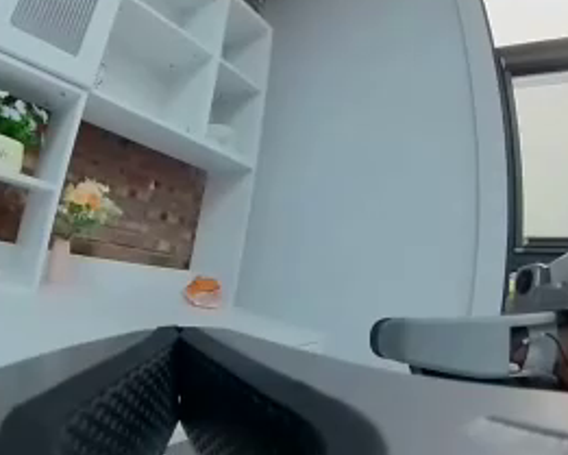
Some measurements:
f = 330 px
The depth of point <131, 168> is 1.10 meters.
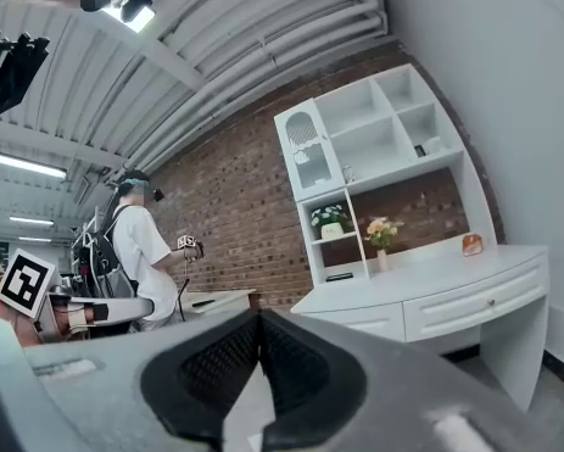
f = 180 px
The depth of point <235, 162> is 1.68 meters.
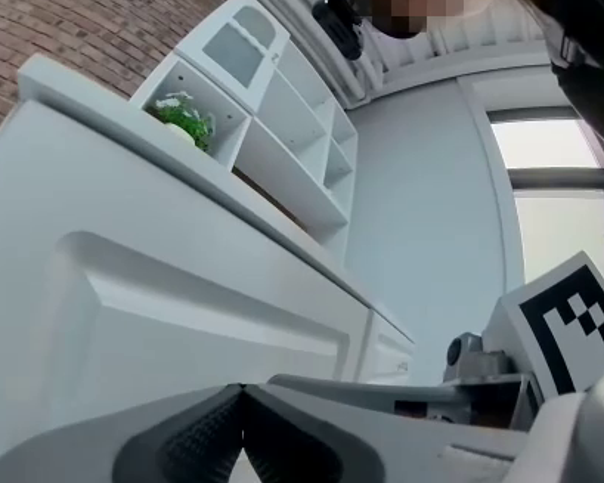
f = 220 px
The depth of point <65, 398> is 0.05 meters.
